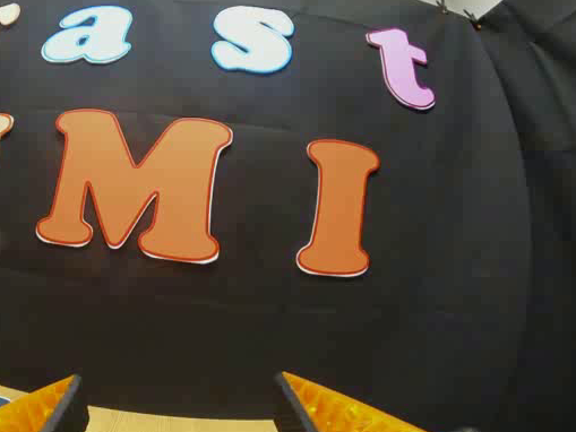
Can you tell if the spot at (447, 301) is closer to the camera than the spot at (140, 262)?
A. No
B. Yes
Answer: A. No
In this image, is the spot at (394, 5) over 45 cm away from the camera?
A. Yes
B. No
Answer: A. Yes
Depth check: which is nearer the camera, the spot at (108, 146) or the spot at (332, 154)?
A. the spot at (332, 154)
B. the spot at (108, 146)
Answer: B. the spot at (108, 146)
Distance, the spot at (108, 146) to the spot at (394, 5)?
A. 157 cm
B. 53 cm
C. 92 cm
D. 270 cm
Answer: C. 92 cm
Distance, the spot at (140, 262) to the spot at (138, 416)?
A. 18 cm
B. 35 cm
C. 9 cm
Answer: B. 35 cm
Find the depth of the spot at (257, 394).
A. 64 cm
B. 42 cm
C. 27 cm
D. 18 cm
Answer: A. 64 cm
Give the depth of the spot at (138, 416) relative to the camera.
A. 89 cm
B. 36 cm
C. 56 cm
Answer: C. 56 cm
